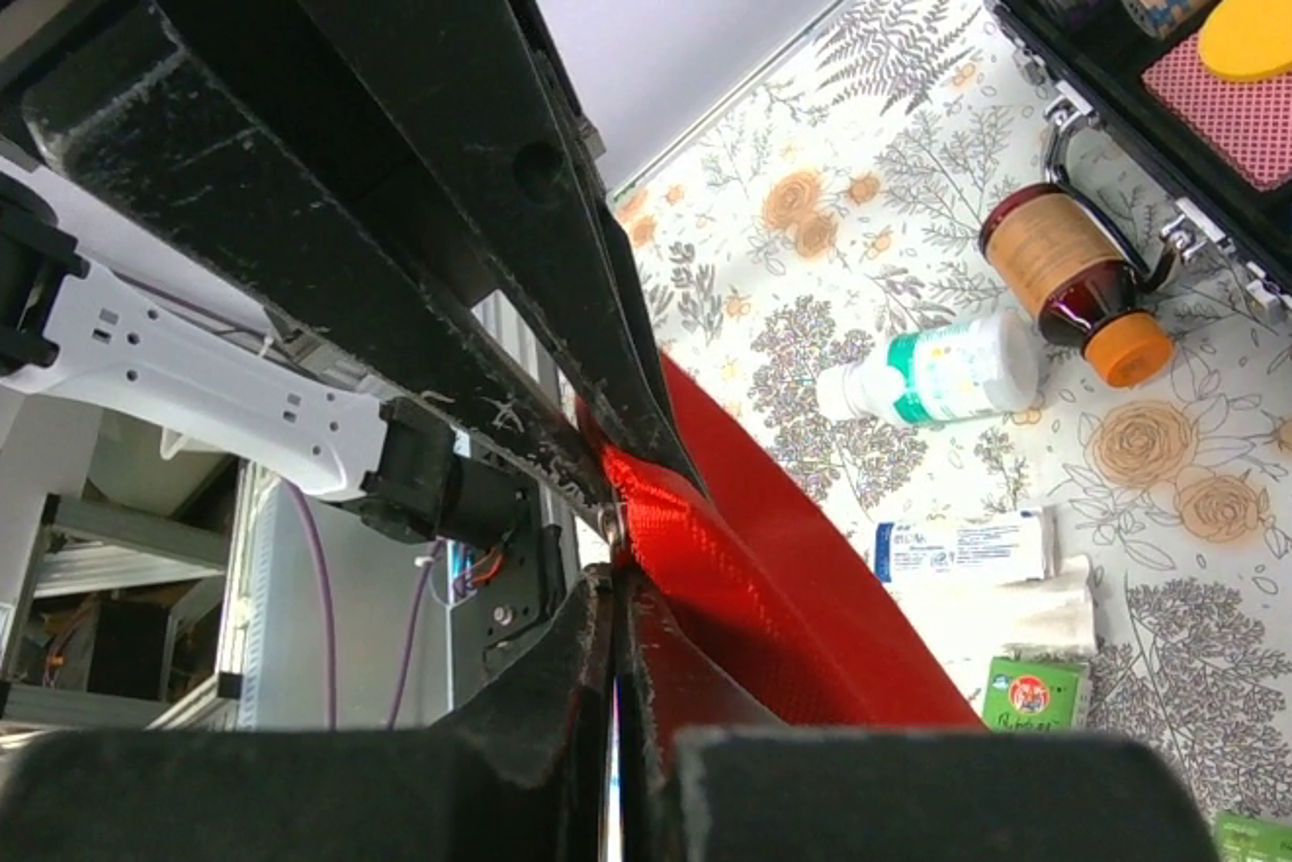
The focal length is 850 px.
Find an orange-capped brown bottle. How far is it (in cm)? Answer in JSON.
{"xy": [1048, 249], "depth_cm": 36.7}
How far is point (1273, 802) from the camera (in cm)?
29.2
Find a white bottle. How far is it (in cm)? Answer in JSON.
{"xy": [956, 372], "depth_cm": 38.2}
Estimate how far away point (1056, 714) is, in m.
0.334
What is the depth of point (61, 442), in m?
2.311
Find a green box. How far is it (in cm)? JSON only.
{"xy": [1036, 689], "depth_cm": 34.2}
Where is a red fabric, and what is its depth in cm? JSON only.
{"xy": [776, 624], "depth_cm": 11.9}
